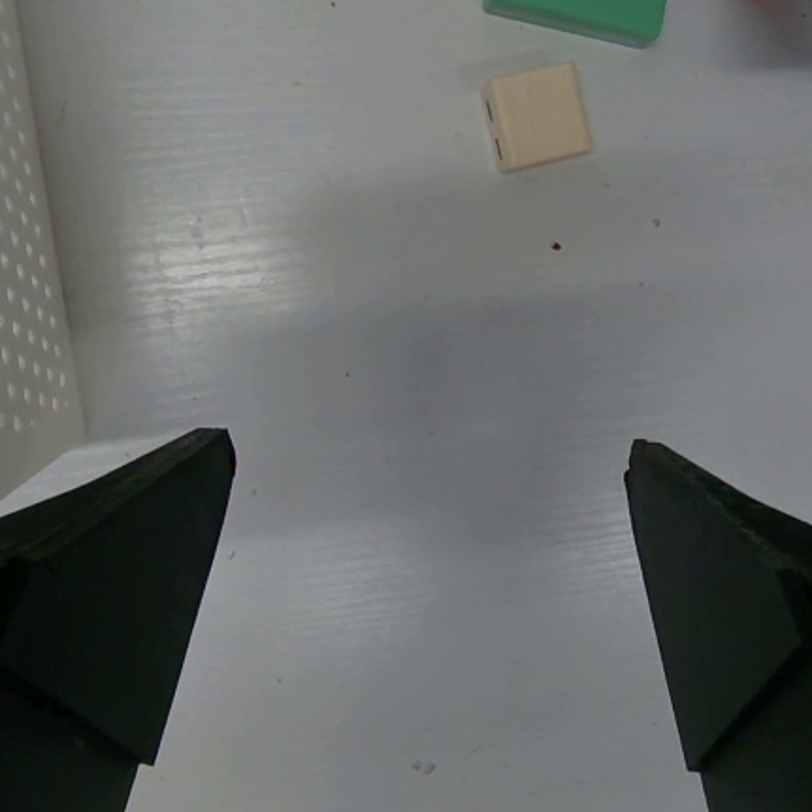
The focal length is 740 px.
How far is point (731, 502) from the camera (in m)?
0.11
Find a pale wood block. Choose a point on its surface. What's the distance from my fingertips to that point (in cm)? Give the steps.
Where the fingertips would meet: at (423, 453), depth ≈ 14.9 cm
Pale wood block: at (535, 108), depth ≈ 24.0 cm
Ahead = object depth − fingertip depth = 24.0 − 14.9 = 9.1 cm
Right of the fingertips ≈ 3.3 cm
Down from the fingertips ≈ -10.2 cm
Distance = √(ahead² + right² + down²) = √(9.1² + 3.3² + (-10.2)²) = 14.1 cm
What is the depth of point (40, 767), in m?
0.08
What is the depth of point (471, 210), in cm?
25.5
